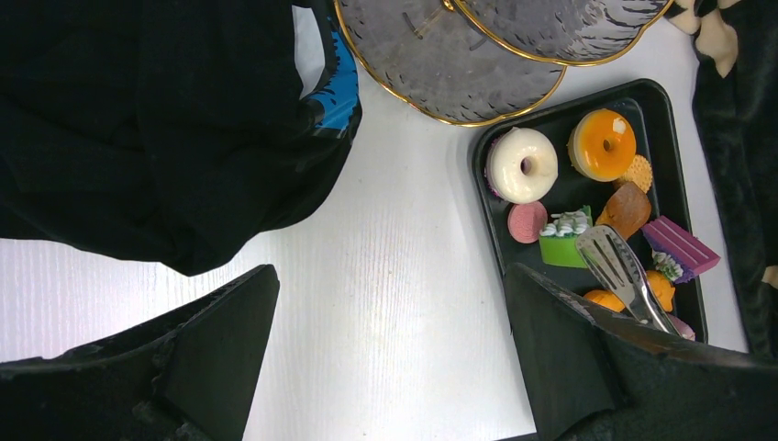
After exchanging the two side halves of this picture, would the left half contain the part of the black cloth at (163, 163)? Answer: no
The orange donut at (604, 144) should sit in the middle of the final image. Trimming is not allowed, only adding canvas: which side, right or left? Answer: right
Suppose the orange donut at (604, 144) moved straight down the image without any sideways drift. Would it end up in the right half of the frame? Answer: yes
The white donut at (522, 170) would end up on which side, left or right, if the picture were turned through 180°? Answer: left
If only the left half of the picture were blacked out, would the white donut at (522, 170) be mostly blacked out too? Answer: no
